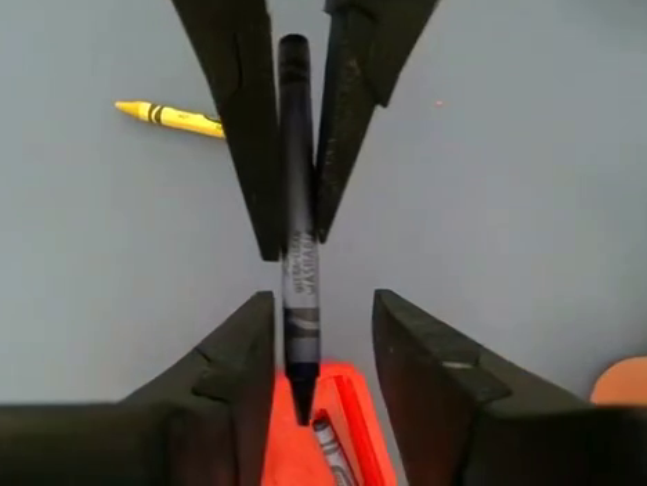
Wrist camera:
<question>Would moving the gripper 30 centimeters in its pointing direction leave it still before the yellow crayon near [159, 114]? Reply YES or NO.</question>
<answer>NO</answer>
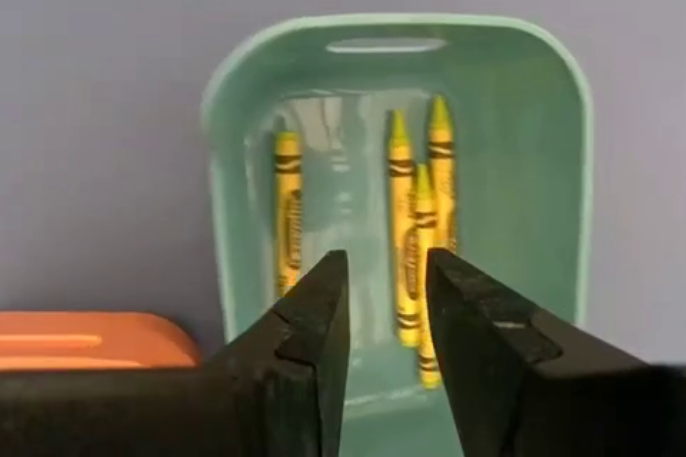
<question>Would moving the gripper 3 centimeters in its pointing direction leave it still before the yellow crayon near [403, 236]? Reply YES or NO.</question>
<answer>YES</answer>
